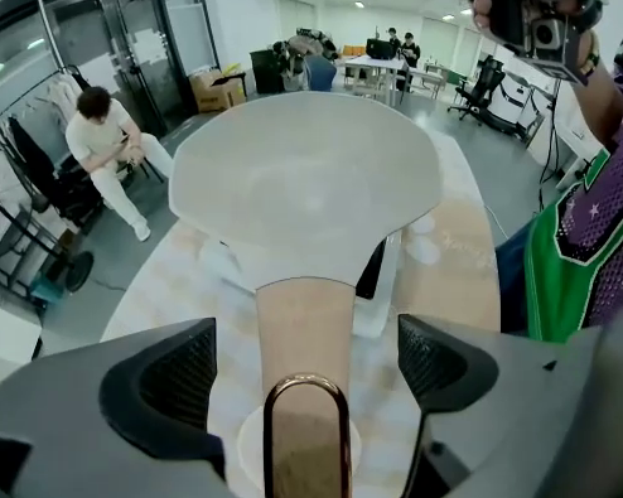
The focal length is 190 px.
Relative to the point at x=468, y=283, the point at x=438, y=112 is further back by 7 ft.
Relative to the point at x=452, y=266, the point at x=180, y=100 is further back by 7 ft.
The camera is separated from the point at x=162, y=222 by 5 ft.
The point at x=469, y=288 appears at a camera distance of 1 ft.
Judging by eye, the point at x=279, y=68 is 9 ft from the camera.
The estimated distance from the point at x=162, y=222 to the point at x=452, y=266 is 7 ft.
